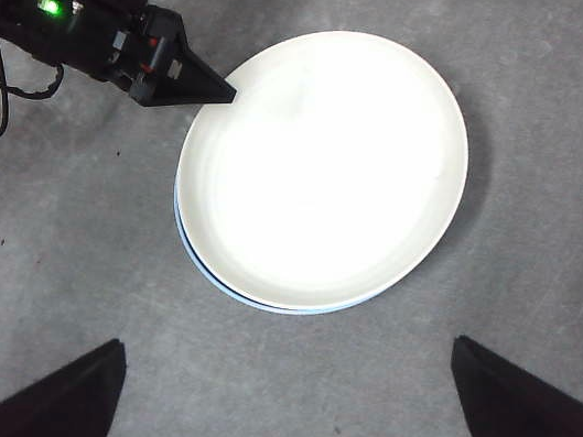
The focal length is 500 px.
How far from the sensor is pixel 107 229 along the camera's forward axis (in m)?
0.401

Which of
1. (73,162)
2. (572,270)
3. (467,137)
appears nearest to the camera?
(572,270)

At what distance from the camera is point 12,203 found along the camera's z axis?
1.416 feet

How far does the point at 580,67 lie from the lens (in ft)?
1.196

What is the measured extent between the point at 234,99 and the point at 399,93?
127 millimetres

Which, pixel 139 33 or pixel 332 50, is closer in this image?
pixel 139 33

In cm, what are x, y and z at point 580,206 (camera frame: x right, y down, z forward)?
(18.9, -0.8, 32.9)

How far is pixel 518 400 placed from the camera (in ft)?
0.299

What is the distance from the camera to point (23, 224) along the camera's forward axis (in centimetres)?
42.2

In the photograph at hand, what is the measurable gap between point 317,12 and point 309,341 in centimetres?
28.1

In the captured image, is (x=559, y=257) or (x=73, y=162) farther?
(x=73, y=162)

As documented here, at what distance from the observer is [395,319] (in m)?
0.328

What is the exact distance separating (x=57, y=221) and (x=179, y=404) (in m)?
0.188

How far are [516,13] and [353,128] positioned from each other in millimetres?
158

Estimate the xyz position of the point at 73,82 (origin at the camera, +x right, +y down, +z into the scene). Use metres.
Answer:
(-0.202, -0.126, 0.466)

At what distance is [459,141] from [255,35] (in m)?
0.211

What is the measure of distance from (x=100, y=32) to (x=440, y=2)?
0.870 feet

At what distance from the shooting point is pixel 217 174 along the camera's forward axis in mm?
384

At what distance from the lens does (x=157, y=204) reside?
40.0 cm

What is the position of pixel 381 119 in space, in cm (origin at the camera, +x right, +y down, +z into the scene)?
(6.6, -7.2, 36.6)

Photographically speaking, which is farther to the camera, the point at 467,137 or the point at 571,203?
the point at 467,137

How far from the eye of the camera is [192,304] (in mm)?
363

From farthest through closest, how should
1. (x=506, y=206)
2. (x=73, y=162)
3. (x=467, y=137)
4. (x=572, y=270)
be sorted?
(x=73, y=162)
(x=467, y=137)
(x=506, y=206)
(x=572, y=270)
